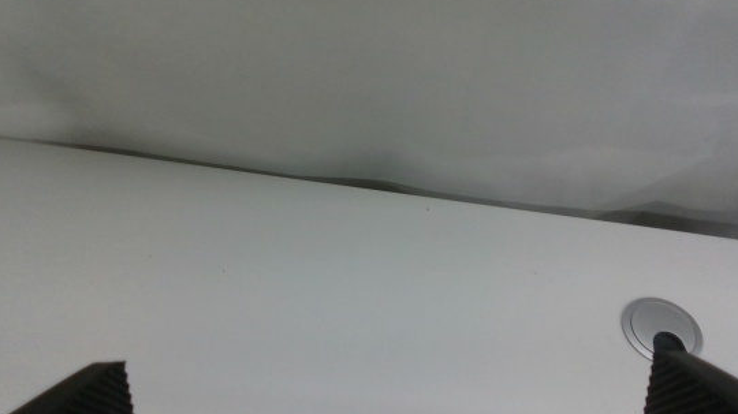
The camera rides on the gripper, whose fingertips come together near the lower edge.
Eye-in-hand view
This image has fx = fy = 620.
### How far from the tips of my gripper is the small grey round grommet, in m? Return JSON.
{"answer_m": 0.371}

